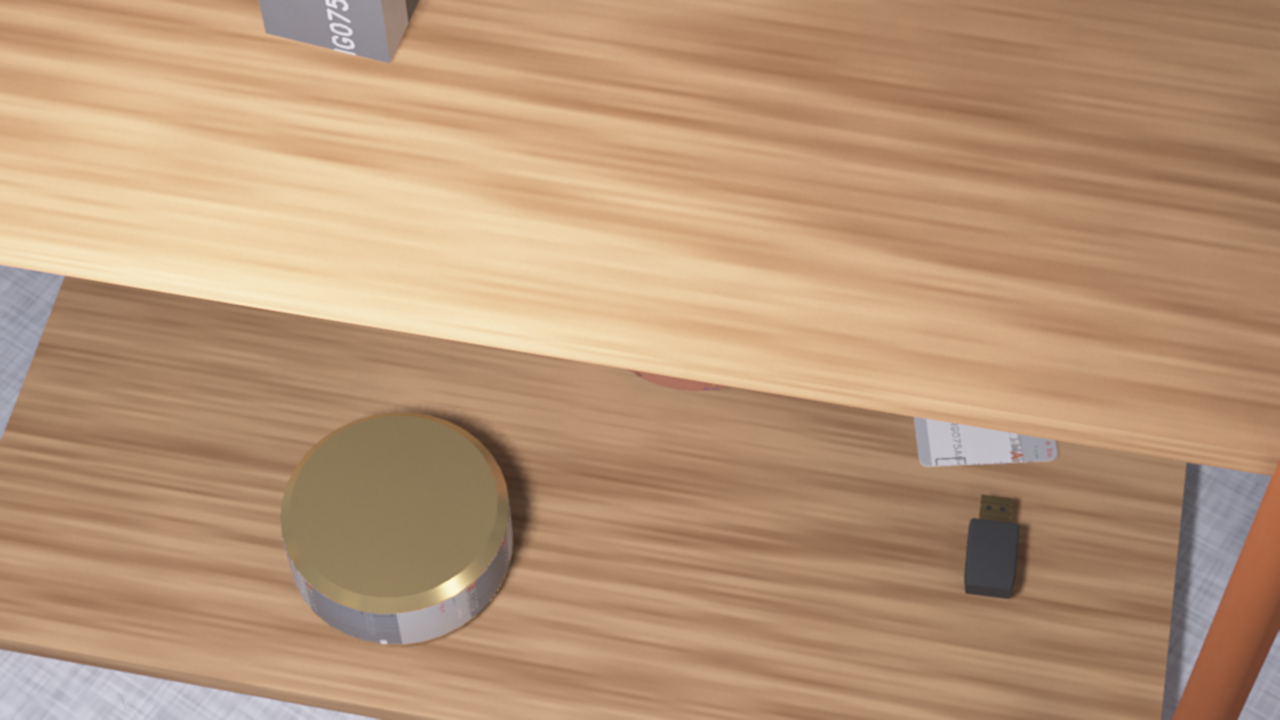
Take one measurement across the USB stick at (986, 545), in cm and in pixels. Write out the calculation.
True span ≈ 1.9 cm
Endpoints: (967, 544), (1017, 548)
Span in pixels = √((1017 - 967)² + (548 - 544)²) = 50 px
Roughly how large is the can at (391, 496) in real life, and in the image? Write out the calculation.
True span ≈ 8.8 cm
Endpoints: (379, 414), (414, 643)
Span in pixels = √((414 - 379)² + (643 - 414)²) = 232 px
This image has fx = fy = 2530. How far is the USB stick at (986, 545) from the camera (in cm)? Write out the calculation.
Distance = focal length · true span / span in pixels = 2530 · 1.9 / 50 = 96.1 cm
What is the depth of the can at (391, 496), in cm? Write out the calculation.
Distance = focal length · true span / span in pixels = 2530 · 8.8 / 232 = 96.0 cm
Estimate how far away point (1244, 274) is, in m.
0.701
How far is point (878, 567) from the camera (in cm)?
96.2
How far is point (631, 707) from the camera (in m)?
0.932
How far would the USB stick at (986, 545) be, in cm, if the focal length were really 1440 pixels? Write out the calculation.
Distance = focal length · true span / span in pixels = 1440 · 1.9 / 50 = 54.7 cm
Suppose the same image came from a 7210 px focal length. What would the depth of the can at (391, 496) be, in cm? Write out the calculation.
Distance = focal length · true span / span in pixels = 7210 · 8.8 / 232 = 273.5 cm
